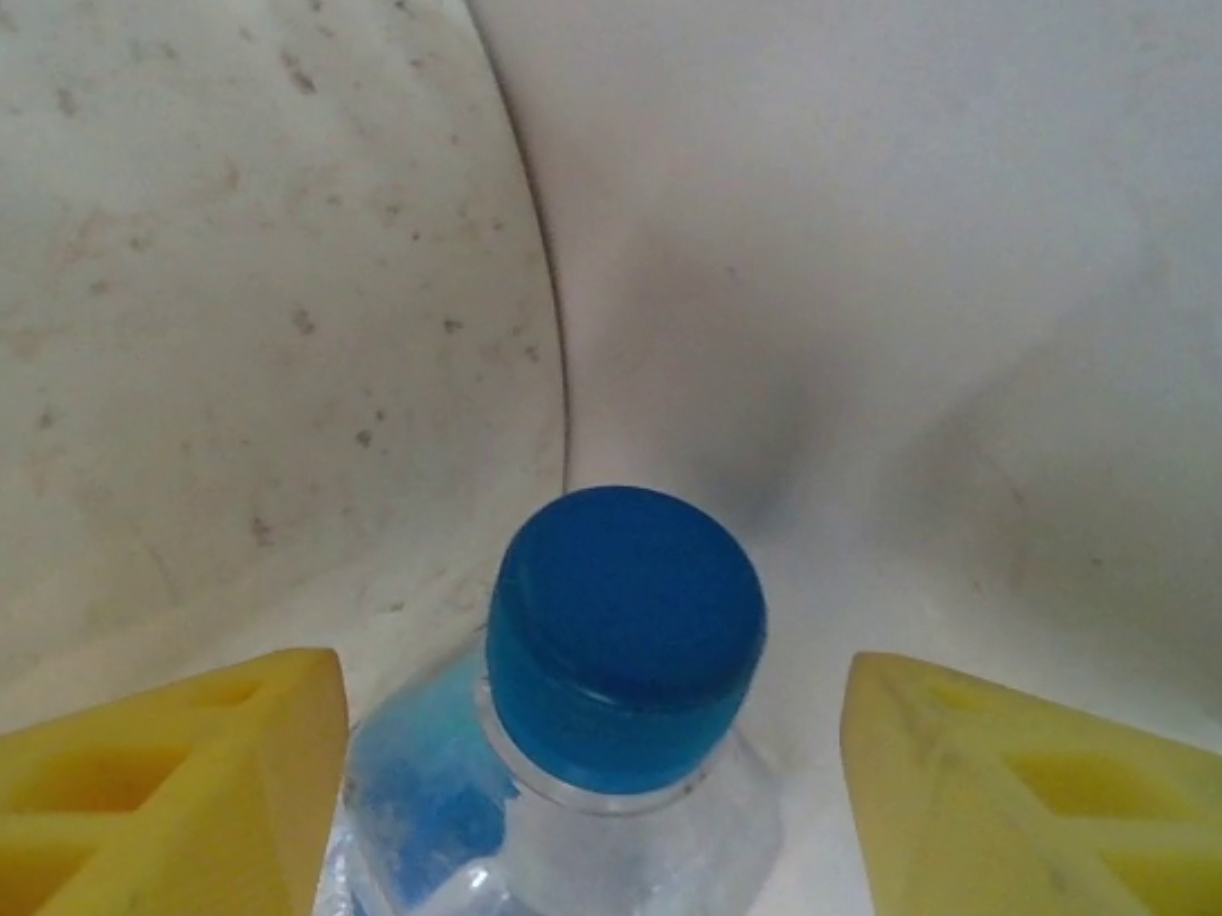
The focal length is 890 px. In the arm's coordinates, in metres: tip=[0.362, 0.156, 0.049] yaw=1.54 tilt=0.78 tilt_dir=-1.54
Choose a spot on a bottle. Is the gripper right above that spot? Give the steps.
Bottle: at (565, 773)
Where the gripper would land: (595, 694)
Offset right in the picture ≈ 0.001 m
Offset up in the picture ≈ -0.007 m
Picture right, in the arm's axes = (cos(yaw), sin(yaw)) = (cos(1.54), sin(1.54)) = (0.031, 1.000)
Picture up, in the arm's axes = (-sin(yaw), cos(yaw)) = (-1.000, 0.031)
Move = offset right × picture right + offset up × picture up = 0.001 × (0.031, 1.000) + (-0.007) × (-1.000, 0.031) = (0.007, 0.001) m
New position = tip + move = (0.362, 0.156) + (0.007, 0.001) = (0.369, 0.157) m
Distance to move = √(0.007² + 0.001²) = 0.007 m
Lined up (within 0.02 m)? 0.007 < 0.02, so yes
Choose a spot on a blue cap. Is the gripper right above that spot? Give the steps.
Blue cap: at (629, 608)
Where the gripper would land: (595, 694)
Offset right in the picture ≈ 0.002 m
Offset up in the picture ≈ 0.011 m
Picture right, in the arm's axes = (cos(yaw), sin(yaw)) = (cos(1.54), sin(1.54)) = (0.031, 1.000)
Picture up, in the arm's axes = (-sin(yaw), cos(yaw)) = (-1.000, 0.031)
Move = offset right × picture right + offset up × picture up = 0.002 × (0.031, 1.000) + 0.011 × (-1.000, 0.031) = (-0.011, 0.002) m
New position = tip + move = (0.362, 0.156) + (-0.011, 0.002) = (0.351, 0.158) m
Distance to move = √((-0.011)² + 0.002²) = 0.011 m
Lined up (within 0.02 m)? 0.011 < 0.02, so yes
